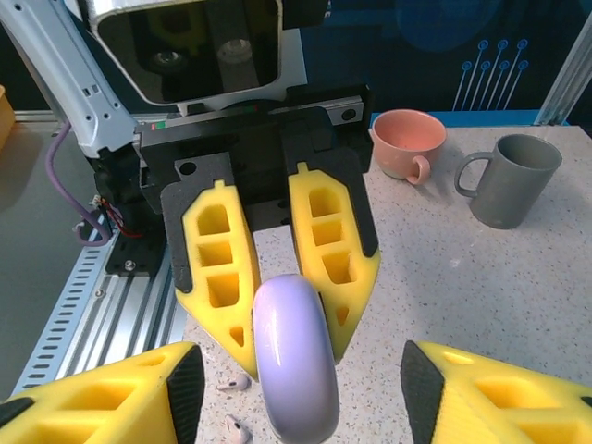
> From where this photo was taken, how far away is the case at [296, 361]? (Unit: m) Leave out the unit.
0.090
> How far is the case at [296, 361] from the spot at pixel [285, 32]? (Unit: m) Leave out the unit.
0.104
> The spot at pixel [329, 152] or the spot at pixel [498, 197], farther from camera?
spot at pixel [498, 197]
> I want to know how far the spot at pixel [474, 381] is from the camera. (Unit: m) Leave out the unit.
0.068
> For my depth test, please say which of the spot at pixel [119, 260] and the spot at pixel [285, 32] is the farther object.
spot at pixel [119, 260]
